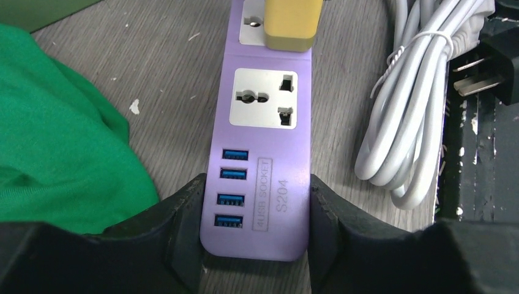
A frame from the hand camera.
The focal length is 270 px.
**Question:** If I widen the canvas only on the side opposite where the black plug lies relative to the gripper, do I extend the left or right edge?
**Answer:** Left

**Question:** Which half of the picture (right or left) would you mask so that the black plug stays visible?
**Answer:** Left

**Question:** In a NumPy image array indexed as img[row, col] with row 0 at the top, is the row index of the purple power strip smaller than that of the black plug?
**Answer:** No

